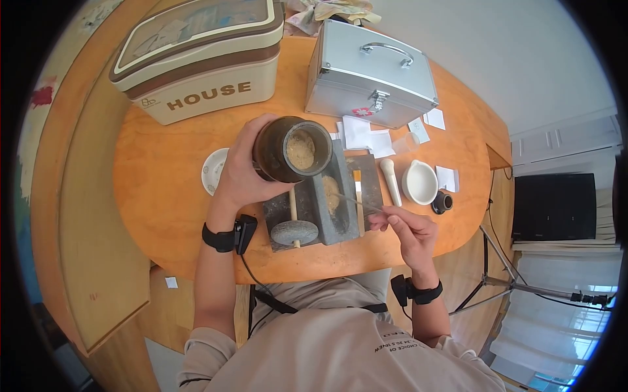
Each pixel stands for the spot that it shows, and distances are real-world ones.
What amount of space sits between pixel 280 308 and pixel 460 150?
0.677 meters

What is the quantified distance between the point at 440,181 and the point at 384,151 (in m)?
0.192

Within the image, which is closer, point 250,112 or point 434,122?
point 250,112

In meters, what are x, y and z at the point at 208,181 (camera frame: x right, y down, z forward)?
(-0.215, -0.035, 0.339)

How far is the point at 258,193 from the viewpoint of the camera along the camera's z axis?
265 mm

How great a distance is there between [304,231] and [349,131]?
0.778 feet

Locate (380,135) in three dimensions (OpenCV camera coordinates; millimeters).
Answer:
(135, -147, 433)

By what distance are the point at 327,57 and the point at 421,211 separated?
392 millimetres

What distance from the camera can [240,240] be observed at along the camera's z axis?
0.323m

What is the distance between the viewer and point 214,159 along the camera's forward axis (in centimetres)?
33.9

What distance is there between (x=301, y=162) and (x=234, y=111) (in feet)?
0.883

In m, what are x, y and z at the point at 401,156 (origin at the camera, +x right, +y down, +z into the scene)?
(0.195, -0.107, 0.457)

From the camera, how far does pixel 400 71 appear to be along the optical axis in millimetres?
293

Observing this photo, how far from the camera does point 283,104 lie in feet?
1.281

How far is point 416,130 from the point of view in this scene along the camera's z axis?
0.465 meters

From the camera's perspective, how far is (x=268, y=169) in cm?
23.5

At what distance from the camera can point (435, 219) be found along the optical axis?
459mm

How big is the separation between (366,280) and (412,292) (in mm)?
222

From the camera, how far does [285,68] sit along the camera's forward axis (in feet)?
1.284
